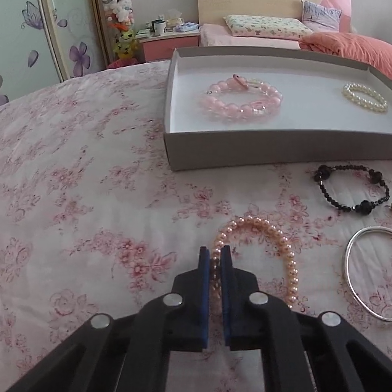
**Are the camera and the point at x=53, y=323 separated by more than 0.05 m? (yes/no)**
Yes

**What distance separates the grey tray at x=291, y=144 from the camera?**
0.152 m

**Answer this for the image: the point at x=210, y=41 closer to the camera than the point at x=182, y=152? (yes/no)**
No

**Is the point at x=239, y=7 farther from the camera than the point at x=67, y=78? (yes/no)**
Yes

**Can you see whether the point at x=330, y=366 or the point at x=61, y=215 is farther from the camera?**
The point at x=61, y=215

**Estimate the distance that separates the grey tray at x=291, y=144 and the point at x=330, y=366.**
0.141 m

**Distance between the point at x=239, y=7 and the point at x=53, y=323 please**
2.196 m

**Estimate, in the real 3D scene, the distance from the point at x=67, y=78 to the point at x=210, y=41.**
0.960 m

